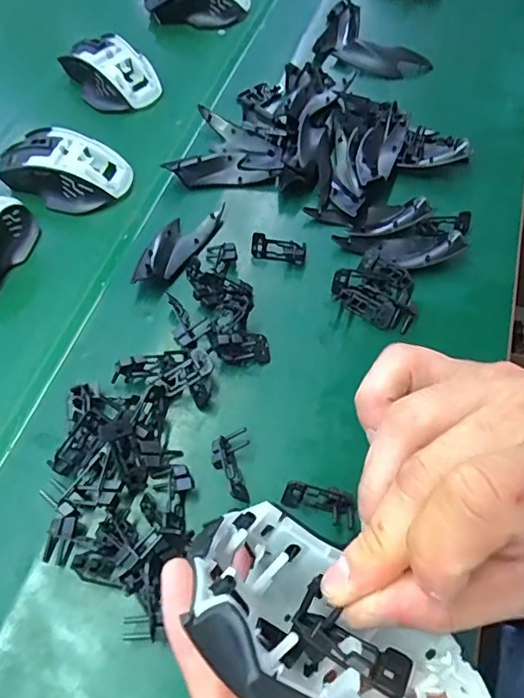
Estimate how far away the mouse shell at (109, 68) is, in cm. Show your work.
Edge pixels: (89, 38), (135, 110)
Actual size ≈ 8.5 cm
Size in the image = √((135 − 89)² + (110 − 38)²) = 85 px
Focal length ≈ 530 px
Depth = focal length × actual size / size in the image = 530 × 8.5 / 85 = 53.0 cm
